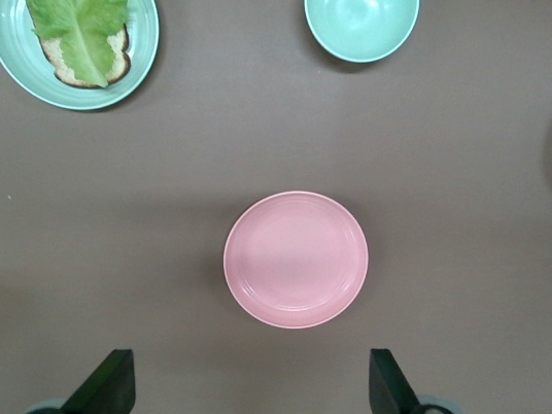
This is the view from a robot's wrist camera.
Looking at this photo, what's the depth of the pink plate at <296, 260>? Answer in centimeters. About 56.8 cm.
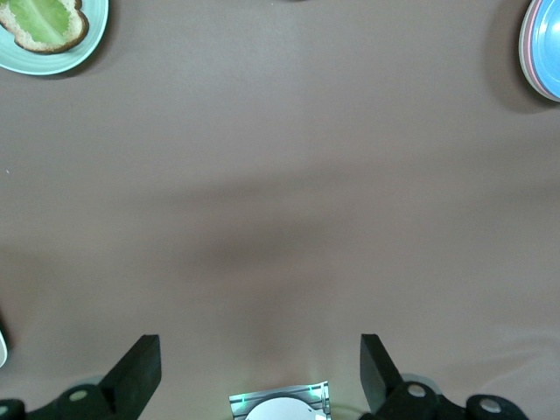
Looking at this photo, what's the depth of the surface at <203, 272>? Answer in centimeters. About 56.7 cm.
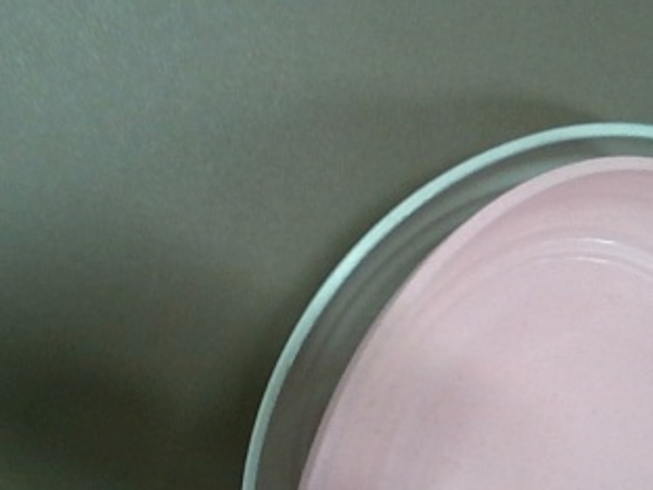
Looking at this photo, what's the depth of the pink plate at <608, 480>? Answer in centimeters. About 20.5 cm.
